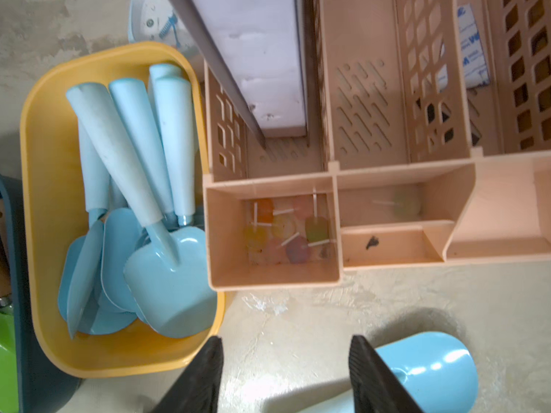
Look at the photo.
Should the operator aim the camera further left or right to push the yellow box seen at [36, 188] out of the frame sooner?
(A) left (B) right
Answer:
(B) right
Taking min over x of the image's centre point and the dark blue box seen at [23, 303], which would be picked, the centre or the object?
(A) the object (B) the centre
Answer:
(A) the object
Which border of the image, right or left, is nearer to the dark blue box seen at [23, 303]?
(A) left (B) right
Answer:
(A) left
